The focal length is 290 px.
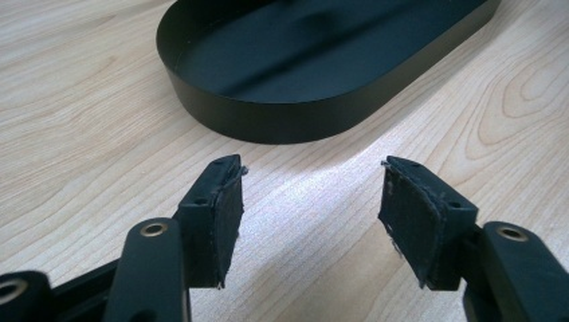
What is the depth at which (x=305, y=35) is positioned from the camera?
0.721 ft

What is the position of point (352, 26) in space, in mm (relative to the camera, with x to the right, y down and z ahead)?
(52, -105, 226)

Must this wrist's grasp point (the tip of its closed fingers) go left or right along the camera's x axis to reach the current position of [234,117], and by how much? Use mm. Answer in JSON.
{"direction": "left", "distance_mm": 35}

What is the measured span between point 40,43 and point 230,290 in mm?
251

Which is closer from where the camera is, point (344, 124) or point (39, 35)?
point (344, 124)

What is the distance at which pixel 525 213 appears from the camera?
13.3 centimetres

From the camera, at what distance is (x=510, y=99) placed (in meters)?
0.176

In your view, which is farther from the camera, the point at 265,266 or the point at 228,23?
the point at 228,23

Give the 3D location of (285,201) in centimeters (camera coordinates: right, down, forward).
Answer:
(0.0, 2.0, 14.1)

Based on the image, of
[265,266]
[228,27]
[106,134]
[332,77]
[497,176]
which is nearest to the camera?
[265,266]

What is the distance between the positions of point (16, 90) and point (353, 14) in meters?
0.251

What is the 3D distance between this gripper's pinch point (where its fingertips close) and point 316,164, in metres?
0.041

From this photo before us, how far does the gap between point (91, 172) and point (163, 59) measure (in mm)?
72

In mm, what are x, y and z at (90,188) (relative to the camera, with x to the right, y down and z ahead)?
(-100, 14, 148)

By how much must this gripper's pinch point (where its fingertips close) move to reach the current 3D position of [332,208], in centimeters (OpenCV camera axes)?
(1.3, 1.5, 2.5)

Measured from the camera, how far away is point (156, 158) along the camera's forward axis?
0.158m

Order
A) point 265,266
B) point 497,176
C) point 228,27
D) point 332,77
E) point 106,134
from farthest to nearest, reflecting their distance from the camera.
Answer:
point 228,27 > point 332,77 > point 106,134 > point 497,176 > point 265,266

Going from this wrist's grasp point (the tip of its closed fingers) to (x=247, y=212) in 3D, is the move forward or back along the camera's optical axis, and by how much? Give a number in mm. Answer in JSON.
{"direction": "forward", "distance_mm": 25}

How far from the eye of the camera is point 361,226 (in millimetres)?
133

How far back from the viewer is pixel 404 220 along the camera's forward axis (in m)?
0.085

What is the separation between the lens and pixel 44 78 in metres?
0.203

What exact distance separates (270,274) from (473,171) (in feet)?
0.373

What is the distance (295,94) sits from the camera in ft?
0.600

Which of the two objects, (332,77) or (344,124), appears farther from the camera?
(332,77)

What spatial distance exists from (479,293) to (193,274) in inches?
2.63

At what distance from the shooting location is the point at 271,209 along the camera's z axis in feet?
0.456

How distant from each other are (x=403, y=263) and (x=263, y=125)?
0.090m
